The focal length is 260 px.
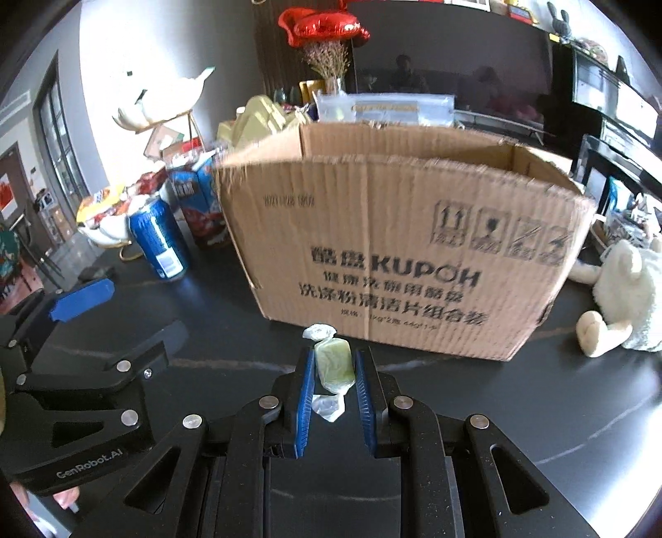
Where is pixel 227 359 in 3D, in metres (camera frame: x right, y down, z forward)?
(-0.100, 0.069, 0.216)

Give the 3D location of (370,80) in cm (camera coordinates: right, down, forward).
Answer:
(20.3, -115.1, 109.0)

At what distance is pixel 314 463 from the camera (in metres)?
0.148

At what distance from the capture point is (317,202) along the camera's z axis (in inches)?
5.23

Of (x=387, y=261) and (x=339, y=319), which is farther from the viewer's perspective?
(x=339, y=319)

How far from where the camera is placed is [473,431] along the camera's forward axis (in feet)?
0.188

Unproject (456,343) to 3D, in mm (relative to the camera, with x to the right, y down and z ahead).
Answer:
(95, 45, 180)

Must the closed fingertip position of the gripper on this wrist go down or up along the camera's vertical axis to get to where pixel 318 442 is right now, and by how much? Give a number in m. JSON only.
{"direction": "down", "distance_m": 0.077}

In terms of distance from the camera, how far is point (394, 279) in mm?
154

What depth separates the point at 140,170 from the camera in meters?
1.539

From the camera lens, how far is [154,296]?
0.949ft

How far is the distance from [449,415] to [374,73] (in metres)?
1.565

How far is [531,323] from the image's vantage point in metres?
0.139

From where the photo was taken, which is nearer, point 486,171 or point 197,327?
point 486,171

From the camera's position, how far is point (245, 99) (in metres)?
2.254

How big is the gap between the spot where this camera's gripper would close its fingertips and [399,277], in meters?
0.060

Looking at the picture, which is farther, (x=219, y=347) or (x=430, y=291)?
(x=219, y=347)

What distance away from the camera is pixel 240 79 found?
2059 mm

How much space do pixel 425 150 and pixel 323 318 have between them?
0.188 meters

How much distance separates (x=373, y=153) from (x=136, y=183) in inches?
17.66

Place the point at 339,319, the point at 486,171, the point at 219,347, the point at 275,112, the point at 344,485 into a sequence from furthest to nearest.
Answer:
the point at 275,112, the point at 219,347, the point at 339,319, the point at 344,485, the point at 486,171

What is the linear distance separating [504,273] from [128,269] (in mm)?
522

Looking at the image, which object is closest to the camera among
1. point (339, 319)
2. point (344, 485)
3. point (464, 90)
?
point (344, 485)

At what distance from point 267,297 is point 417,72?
149.5cm

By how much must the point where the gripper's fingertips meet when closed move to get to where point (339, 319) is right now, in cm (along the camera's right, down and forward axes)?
(0.3, -0.9, 7.3)

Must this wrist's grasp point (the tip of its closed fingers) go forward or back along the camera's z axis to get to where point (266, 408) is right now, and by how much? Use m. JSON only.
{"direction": "back", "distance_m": 0.058}

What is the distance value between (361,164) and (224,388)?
0.661 feet
